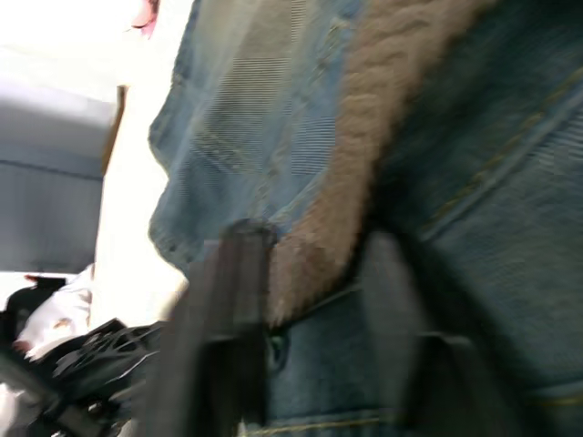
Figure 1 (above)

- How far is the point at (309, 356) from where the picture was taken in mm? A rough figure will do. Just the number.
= 106
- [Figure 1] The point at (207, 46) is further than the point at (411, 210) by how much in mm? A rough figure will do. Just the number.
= 182
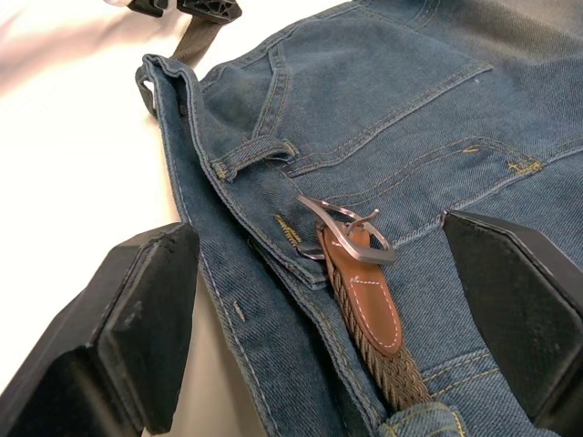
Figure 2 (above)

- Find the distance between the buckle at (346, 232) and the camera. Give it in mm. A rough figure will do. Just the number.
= 157
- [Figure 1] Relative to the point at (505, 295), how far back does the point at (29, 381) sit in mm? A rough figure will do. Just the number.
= 78
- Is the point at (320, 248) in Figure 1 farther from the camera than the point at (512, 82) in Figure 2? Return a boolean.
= False
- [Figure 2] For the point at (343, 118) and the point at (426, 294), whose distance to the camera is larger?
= point at (343, 118)
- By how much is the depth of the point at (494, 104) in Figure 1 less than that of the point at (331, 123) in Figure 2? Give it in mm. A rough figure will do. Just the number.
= 155
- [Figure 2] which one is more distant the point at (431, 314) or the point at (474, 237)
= point at (431, 314)
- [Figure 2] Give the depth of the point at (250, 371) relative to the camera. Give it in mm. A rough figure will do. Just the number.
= 116
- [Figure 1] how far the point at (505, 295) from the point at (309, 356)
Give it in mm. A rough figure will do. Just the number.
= 58
